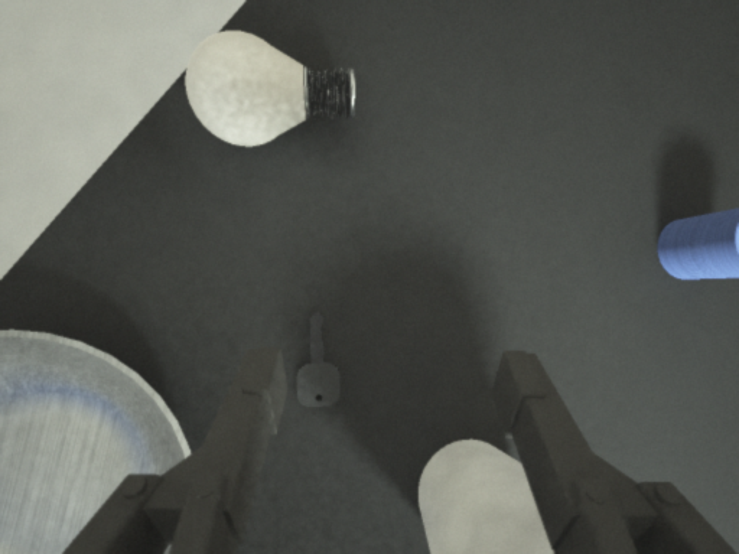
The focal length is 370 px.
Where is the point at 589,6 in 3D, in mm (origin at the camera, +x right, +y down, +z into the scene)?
(148, -182, 251)

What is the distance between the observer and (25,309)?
7.96 inches

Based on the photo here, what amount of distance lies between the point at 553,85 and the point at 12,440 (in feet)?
1.241

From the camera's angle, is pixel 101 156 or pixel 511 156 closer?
pixel 511 156

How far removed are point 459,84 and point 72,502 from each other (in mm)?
327

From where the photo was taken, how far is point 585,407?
24.1 centimetres

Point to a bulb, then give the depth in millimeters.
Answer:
[259,88], 174 millimeters

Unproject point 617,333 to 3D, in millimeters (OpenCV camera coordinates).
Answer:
(163, 38, 245)

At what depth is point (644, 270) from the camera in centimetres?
24.9

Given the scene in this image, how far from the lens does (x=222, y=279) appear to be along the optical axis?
8.48 inches

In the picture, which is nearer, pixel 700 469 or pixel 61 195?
pixel 700 469

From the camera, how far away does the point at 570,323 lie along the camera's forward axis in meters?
0.241

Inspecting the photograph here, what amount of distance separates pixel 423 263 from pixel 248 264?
105mm

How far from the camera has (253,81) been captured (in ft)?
0.563

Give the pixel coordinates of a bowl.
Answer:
(71, 437)

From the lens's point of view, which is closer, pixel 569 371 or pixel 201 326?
pixel 201 326

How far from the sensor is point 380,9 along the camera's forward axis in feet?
0.763

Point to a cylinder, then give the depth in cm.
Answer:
(702, 245), 22.1 cm

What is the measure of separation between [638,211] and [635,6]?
14.1 cm

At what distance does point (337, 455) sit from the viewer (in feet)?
0.722
